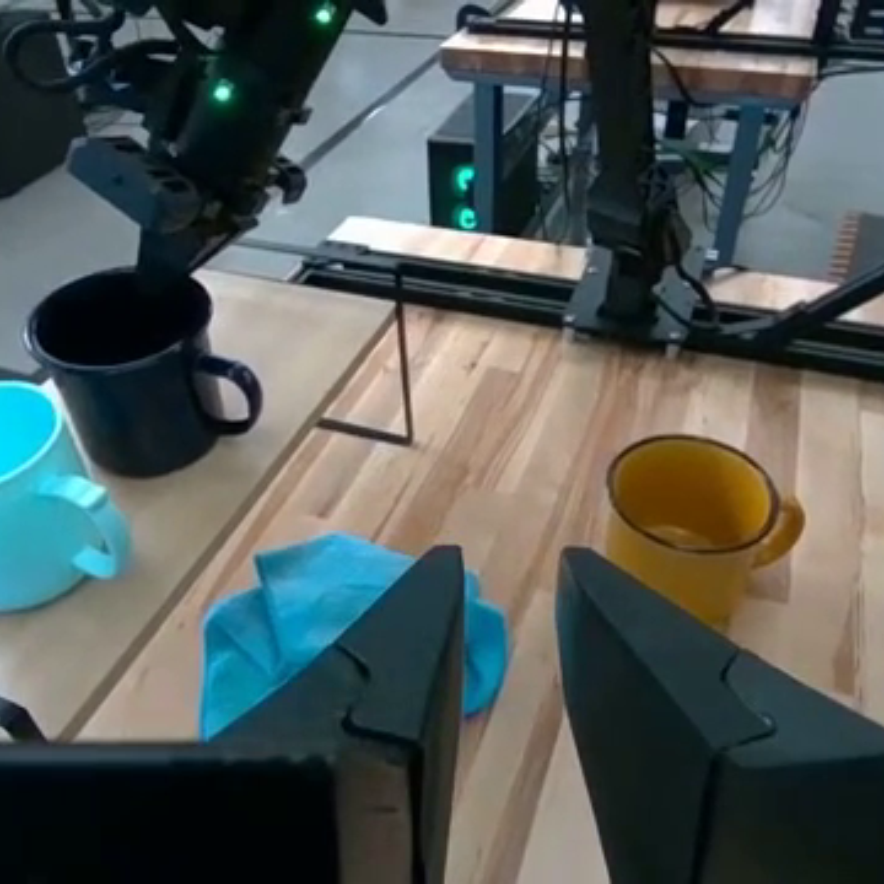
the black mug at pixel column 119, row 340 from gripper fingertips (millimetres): 429
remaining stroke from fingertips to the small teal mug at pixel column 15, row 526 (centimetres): 23.1
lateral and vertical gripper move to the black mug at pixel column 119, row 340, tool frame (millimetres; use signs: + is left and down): (210, 45)
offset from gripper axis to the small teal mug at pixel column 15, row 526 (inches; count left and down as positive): (8.2, 4.0)
